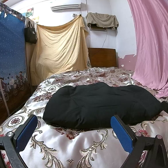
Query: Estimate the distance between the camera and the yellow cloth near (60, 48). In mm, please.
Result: Around 1571 mm.
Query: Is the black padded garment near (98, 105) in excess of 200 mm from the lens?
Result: Yes
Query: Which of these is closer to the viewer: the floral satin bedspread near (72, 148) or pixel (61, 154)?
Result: Pixel (61, 154), I think.
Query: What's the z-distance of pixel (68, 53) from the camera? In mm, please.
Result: Roughly 1571 mm from the viewpoint.
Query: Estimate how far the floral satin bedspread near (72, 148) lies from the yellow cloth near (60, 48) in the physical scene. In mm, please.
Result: Around 1708 mm, point to point.
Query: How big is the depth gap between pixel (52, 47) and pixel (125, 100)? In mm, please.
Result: Estimated 1252 mm.
